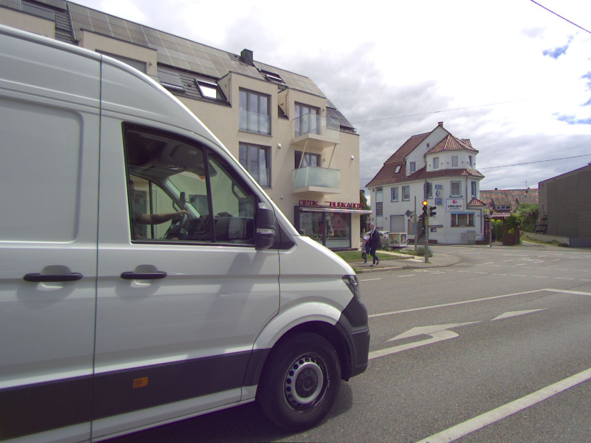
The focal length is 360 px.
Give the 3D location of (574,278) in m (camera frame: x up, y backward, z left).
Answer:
(-1.75, -11.69, -8.86)

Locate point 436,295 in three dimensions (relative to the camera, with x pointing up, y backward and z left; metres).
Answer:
(-1.68, -8.61, -3.32)

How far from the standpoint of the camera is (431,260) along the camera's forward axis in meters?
19.1

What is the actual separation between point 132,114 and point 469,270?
48.9 feet

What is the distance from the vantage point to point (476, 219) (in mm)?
40310

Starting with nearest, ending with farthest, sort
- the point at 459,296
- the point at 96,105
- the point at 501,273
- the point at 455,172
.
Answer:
1. the point at 96,105
2. the point at 459,296
3. the point at 501,273
4. the point at 455,172

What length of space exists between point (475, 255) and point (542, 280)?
11.7 metres

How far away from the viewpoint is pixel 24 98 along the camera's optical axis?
1915 millimetres

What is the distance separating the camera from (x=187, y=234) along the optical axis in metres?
2.34

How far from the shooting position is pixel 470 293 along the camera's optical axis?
883 centimetres

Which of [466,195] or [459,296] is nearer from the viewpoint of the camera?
[459,296]

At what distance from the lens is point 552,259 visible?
18864 millimetres

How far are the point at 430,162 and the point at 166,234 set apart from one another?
44.3 meters

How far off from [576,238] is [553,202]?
26.1ft

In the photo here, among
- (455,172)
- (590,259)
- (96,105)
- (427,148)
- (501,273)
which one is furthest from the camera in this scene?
(427,148)

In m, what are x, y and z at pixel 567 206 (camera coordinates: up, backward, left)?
(1.63, -41.53, -30.68)

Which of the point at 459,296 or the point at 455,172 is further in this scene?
the point at 455,172

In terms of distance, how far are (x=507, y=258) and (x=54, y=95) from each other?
74.2 ft

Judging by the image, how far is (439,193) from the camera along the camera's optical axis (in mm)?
41462

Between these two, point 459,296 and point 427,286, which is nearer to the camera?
point 459,296

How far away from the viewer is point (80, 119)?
6.73 ft

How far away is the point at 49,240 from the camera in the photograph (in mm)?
1888

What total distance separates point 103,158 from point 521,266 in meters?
17.7
